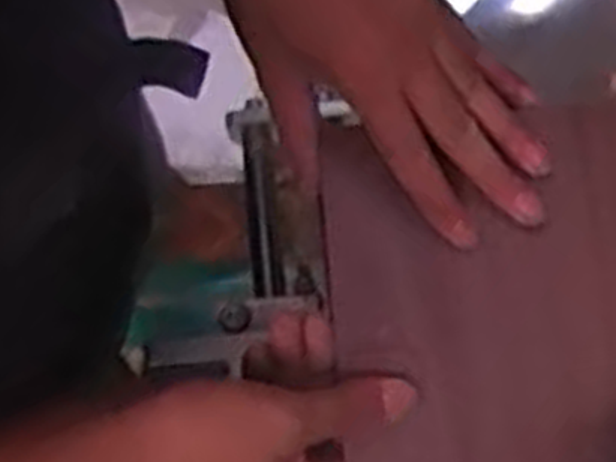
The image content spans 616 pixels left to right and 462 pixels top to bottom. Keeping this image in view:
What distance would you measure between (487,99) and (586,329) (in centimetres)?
13.0

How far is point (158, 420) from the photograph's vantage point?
1.748ft

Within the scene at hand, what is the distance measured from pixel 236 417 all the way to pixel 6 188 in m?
0.161

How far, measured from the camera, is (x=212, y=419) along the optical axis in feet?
1.773

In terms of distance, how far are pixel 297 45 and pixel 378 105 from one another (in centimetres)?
4.9

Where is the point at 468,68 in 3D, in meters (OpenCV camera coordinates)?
(0.082, -0.084, 0.613)

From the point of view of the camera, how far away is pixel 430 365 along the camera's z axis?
603 millimetres

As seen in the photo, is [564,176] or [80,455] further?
[564,176]

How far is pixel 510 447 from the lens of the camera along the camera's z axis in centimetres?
58.7

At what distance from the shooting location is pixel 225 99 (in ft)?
5.246

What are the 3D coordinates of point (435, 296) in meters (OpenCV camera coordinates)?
(0.066, 0.034, 0.614)

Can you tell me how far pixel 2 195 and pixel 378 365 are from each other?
9.24 inches

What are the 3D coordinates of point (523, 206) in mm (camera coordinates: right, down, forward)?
(112, -13, 613)

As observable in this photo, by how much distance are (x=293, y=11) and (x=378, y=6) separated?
41 millimetres

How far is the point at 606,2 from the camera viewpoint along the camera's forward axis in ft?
3.890

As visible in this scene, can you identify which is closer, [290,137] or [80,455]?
[80,455]

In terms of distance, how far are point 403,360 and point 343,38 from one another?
163 millimetres

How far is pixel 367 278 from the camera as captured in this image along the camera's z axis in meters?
0.625

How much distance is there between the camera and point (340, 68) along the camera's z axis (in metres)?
0.596

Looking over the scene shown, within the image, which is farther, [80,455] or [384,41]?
[384,41]

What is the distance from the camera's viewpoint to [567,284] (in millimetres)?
610
